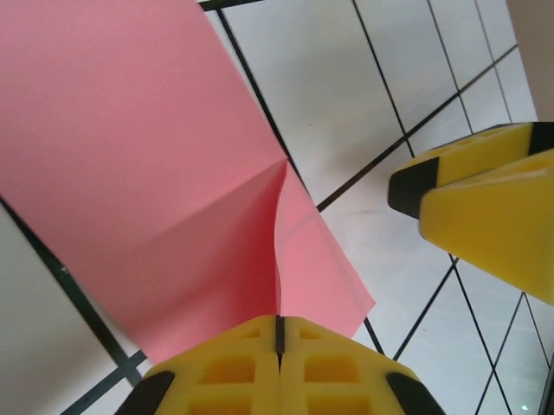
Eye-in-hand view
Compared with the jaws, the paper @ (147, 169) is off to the left.
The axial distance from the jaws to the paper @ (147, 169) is 4.3 centimeters.
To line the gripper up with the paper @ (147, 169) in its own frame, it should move 4.6 centimeters left and 3.2 centimeters up.
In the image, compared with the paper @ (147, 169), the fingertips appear lower.
